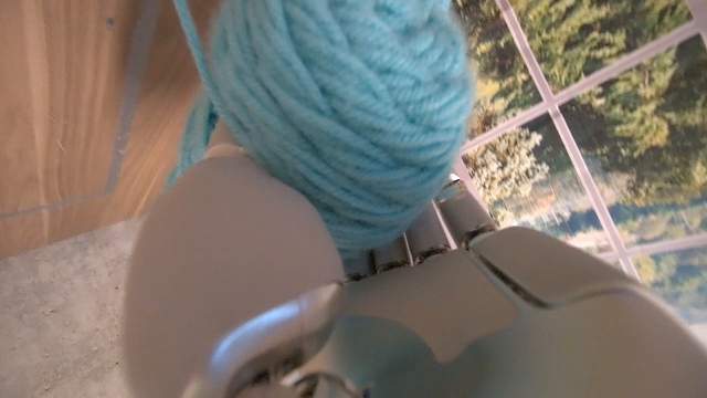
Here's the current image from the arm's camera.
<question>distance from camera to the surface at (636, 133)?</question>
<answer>about 27.4 centimetres</answer>
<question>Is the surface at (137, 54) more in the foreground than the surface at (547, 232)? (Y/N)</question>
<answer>Y</answer>
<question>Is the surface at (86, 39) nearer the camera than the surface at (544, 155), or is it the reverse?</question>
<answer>the surface at (86, 39)</answer>
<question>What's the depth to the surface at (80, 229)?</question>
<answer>about 58.1 centimetres</answer>
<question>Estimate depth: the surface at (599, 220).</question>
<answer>about 31.2 centimetres</answer>
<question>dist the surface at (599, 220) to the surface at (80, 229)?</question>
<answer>about 99.1 centimetres</answer>
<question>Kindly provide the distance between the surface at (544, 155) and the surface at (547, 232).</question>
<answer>about 10.1 centimetres</answer>
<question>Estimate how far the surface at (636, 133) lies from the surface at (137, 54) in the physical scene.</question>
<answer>about 56.9 centimetres</answer>
